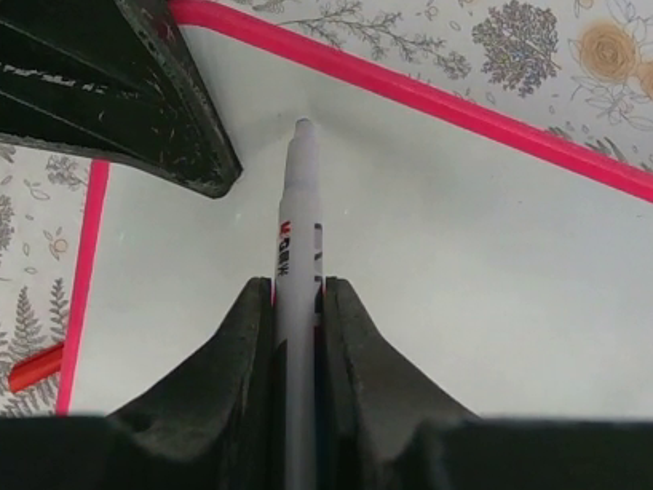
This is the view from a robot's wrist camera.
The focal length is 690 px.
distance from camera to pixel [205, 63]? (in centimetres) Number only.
17.8
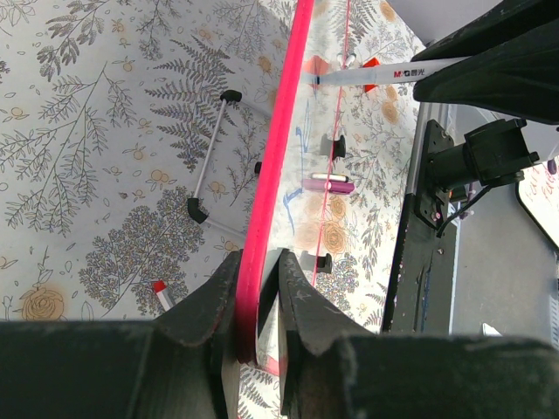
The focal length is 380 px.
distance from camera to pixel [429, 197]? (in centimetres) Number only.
59.0
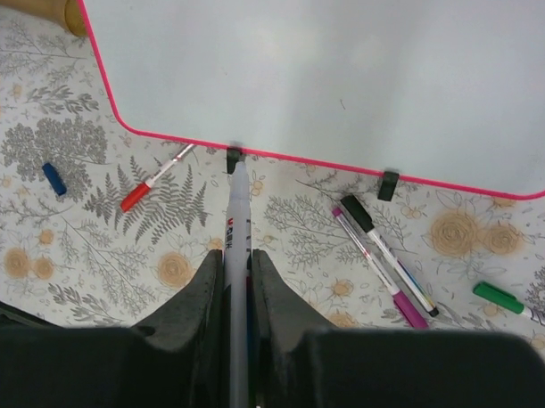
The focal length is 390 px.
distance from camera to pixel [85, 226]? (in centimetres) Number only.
44.5
